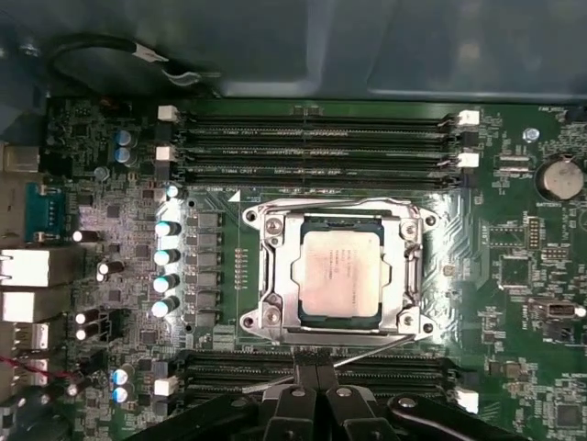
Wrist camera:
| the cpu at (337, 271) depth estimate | 7.2 in |
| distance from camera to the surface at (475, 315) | 7.5 in |
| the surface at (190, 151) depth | 7.5 in |
